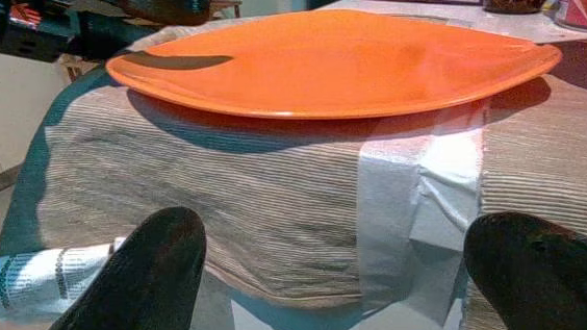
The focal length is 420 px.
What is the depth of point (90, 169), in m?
0.235
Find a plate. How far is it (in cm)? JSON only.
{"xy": [331, 58], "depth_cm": 27.6}
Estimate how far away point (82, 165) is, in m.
0.236
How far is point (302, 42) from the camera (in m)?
0.312
